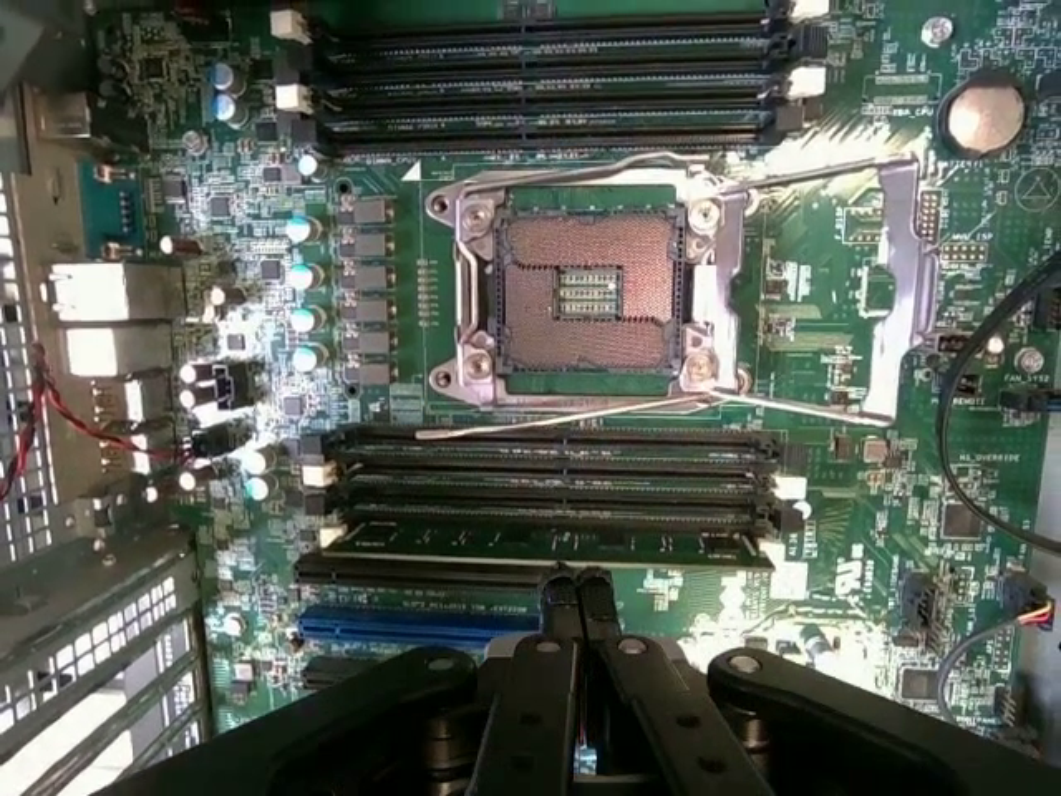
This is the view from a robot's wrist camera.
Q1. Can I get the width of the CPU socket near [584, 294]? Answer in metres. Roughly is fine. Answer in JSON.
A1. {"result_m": 0.06}

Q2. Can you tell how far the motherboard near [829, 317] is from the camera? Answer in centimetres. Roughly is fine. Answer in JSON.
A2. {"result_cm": 20}

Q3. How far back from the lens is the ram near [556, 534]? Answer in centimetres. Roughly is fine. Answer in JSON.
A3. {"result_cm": 22}

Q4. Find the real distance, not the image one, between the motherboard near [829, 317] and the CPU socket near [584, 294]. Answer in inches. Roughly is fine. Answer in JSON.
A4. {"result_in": 3}

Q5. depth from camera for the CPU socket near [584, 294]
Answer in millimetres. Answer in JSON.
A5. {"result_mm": 206}

